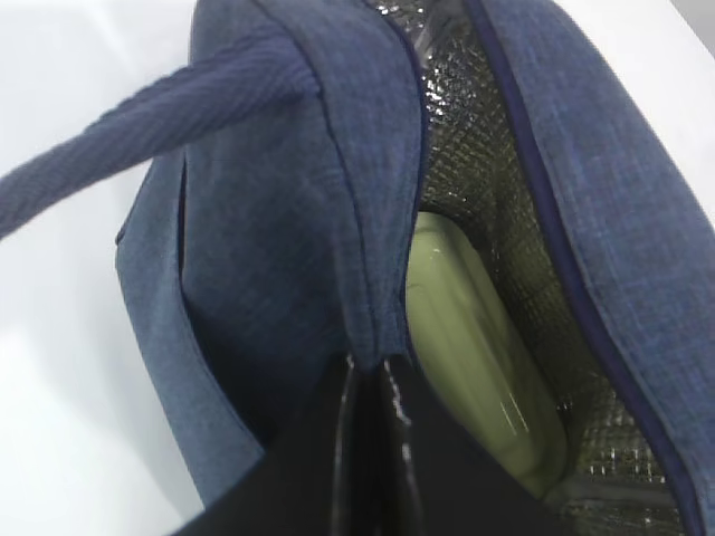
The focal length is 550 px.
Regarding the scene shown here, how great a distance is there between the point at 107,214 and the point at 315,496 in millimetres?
230

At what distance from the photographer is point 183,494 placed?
0.754 feet

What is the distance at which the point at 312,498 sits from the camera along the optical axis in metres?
0.072

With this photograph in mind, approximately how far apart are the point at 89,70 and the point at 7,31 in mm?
43

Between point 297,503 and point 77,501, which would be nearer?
point 297,503

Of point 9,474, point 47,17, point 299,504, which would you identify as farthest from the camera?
point 47,17

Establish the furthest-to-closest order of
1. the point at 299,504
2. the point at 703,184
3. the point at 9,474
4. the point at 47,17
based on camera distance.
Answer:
the point at 703,184 → the point at 47,17 → the point at 9,474 → the point at 299,504

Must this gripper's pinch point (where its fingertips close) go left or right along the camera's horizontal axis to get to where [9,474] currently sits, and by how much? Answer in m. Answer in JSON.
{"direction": "left", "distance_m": 0.135}

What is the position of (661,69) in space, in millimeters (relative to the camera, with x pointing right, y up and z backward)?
(296, 175, -540)

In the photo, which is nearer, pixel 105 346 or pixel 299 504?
pixel 299 504

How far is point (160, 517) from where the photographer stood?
22.3 cm

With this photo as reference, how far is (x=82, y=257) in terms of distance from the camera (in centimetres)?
25.3

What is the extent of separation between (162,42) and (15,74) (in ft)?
0.264

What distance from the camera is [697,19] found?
59.8 cm

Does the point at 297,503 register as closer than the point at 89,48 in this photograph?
Yes

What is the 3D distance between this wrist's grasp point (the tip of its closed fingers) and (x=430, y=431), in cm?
4.2

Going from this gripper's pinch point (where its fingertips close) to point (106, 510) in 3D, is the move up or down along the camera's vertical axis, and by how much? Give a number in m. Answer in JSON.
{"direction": "down", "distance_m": 0.071}

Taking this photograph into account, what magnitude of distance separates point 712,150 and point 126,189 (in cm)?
51.0

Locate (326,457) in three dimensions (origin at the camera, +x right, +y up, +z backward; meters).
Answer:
(-0.004, -0.029, -0.077)

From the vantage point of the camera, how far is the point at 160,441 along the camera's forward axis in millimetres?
235

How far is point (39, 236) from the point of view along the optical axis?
25.1cm

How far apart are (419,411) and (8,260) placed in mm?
227

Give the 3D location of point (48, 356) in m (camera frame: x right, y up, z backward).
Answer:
(-0.129, -0.045, -0.232)

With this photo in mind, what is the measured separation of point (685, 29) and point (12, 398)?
27.11 inches

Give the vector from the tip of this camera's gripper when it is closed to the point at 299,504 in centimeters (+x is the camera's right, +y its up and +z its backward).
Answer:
(-1.0, -0.1, 4.9)

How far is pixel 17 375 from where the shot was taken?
225 millimetres

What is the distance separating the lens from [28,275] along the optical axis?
0.794ft
